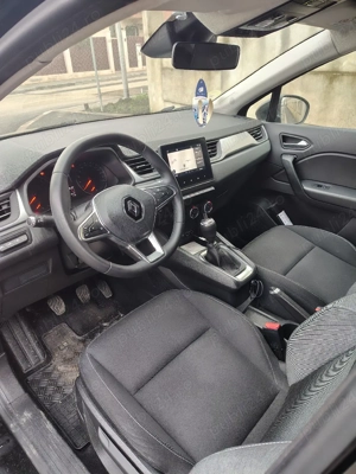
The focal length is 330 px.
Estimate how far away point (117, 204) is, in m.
0.782
